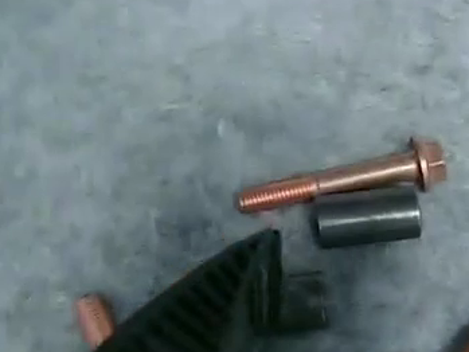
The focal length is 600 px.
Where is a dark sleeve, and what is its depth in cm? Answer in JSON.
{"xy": [367, 218], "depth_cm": 19.3}
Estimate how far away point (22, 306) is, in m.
0.193
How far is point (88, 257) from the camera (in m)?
0.203
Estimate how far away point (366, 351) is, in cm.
18.2
